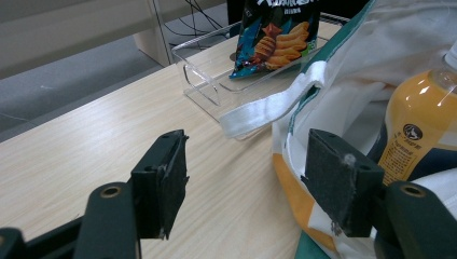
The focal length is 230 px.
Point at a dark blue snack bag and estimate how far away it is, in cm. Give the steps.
Pixel: (279, 23)
Edges: (238, 39), (315, 39)
Size in pixels = 315 - 238 = 77 px
Real size ≈ 11.9 cm
Depth = focal length * real size / size in pixels = 230 * 11.9 / 77 = 35.5 cm
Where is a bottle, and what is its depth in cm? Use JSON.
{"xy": [413, 151], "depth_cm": 15.1}
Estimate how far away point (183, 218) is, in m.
0.240
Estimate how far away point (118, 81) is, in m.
1.680
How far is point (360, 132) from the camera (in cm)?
29.0
